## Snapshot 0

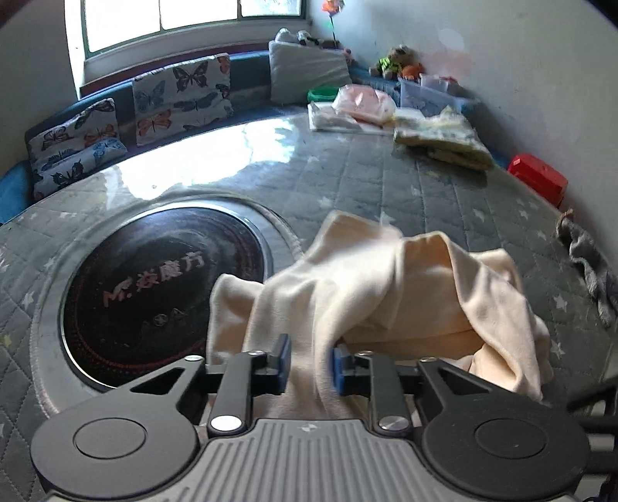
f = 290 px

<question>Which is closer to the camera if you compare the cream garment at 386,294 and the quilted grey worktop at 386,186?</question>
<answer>the cream garment</answer>
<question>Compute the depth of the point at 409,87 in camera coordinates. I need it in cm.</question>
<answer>135.3 cm</answer>
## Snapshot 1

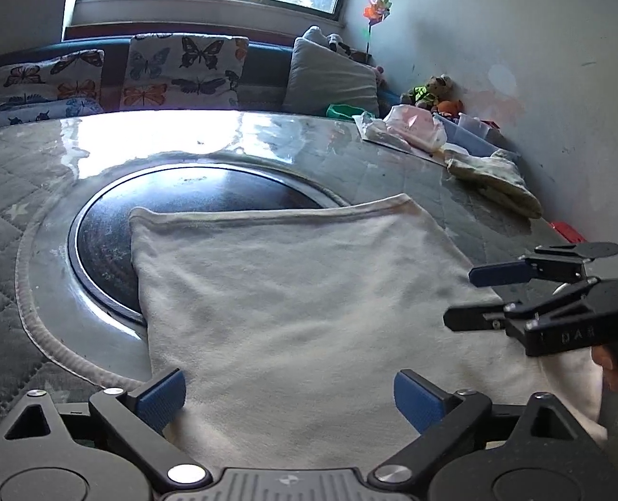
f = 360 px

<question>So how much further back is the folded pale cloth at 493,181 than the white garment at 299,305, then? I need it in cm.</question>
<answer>30.8 cm</answer>
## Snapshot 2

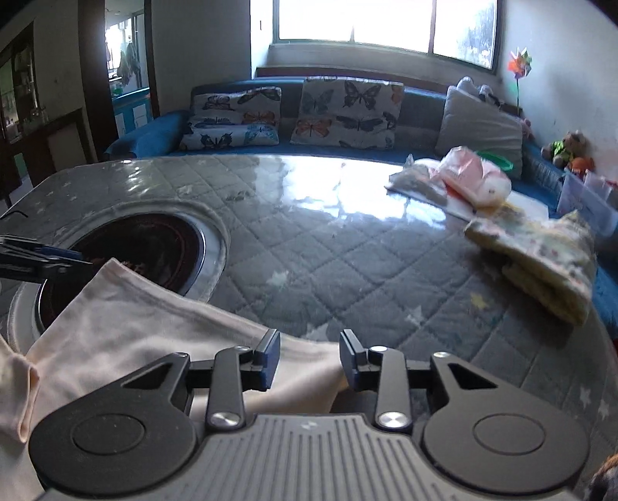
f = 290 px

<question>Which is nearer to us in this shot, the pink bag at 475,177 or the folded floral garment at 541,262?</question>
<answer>the folded floral garment</answer>
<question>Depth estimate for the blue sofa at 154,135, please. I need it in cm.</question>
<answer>131.6 cm</answer>
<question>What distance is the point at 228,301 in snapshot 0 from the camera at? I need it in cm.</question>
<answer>19.4 cm</answer>
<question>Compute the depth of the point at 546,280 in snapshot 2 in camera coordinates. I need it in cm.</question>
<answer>23.0 cm</answer>
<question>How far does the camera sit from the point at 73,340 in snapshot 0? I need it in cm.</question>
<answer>19.6 cm</answer>
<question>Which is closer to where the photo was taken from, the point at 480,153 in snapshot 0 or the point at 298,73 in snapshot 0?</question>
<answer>the point at 480,153 in snapshot 0</answer>
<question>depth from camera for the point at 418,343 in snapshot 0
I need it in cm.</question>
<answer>18.8 cm</answer>
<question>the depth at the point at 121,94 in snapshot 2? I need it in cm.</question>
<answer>263.0 cm</answer>
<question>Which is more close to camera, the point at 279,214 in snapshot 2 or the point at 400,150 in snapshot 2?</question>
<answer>the point at 279,214 in snapshot 2</answer>
